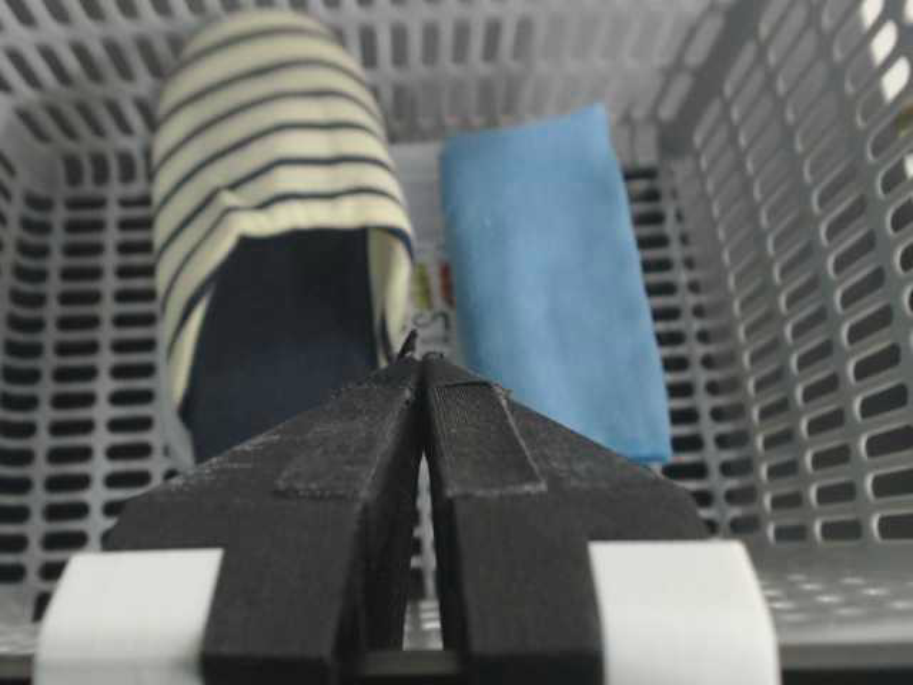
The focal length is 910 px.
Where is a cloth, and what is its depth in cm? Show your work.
Position in the image: (552, 310)
Endpoints: (460, 318), (642, 281)
Apparent size = √((642 - 460)² + (318 - 281)²) = 186 px
True size ≈ 8.1 cm
Distance from the camera = focal length · true size / apparent size = 910 · 8.1 / 186 = 39.6 cm
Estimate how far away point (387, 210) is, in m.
0.374
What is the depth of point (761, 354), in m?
0.472
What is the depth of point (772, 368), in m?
0.452
